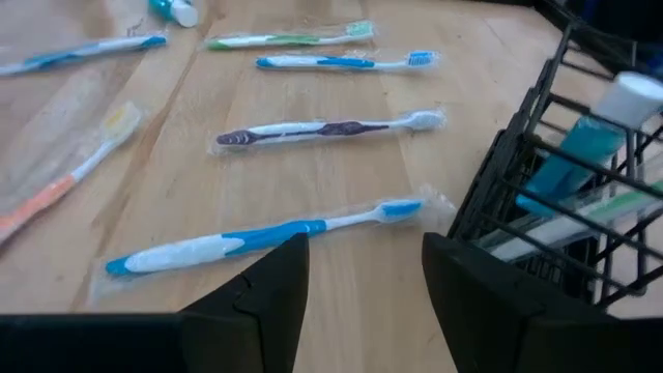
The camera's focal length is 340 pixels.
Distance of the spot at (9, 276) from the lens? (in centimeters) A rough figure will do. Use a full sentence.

The camera is separated from the spot at (9, 276) by 17cm.

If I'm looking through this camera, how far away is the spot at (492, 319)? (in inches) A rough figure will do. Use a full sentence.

The camera sees the spot at (492, 319) at a depth of 3in.

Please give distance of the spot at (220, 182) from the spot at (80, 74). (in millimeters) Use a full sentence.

The vector from the spot at (220, 182) to the spot at (80, 74) has a length of 190mm.

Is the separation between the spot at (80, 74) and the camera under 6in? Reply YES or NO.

NO

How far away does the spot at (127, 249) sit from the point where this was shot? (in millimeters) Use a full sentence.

The z-distance from the camera to the spot at (127, 249) is 188mm.

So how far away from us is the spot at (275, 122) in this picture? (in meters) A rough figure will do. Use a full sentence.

In this image, the depth of the spot at (275, 122) is roughly 0.28m.

